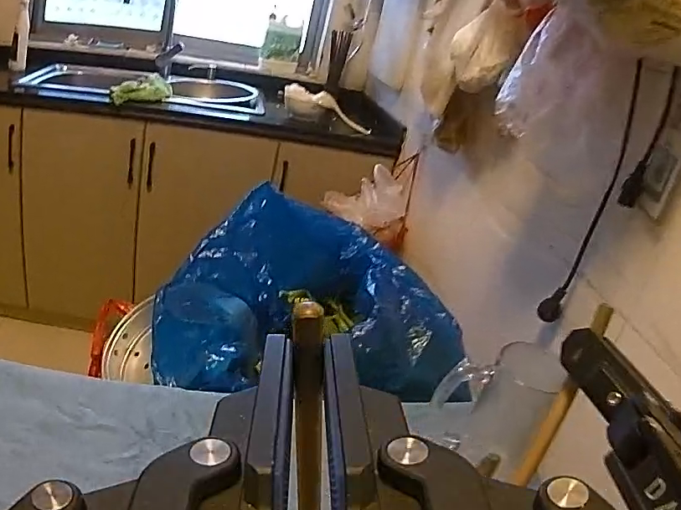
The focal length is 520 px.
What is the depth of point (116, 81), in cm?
149.1
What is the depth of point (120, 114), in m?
1.297
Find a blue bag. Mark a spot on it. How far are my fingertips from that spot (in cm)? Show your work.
Where the fingertips would meet: at (308, 351), depth: about 13.1 cm
Blue bag: at (276, 245), depth: about 78.5 cm
Ahead = object depth - fingertip depth = 78.5 - 13.1 = 65.4 cm
Right of the fingertips: about -4.9 cm
Down from the fingertips: about 0.9 cm
Total distance = sqrt(ahead^2 + right^2 + down^2) = sqrt(65.4^2 + (-4.9)^2 + 0.9^2) = 65.6 cm
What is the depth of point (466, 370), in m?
0.449
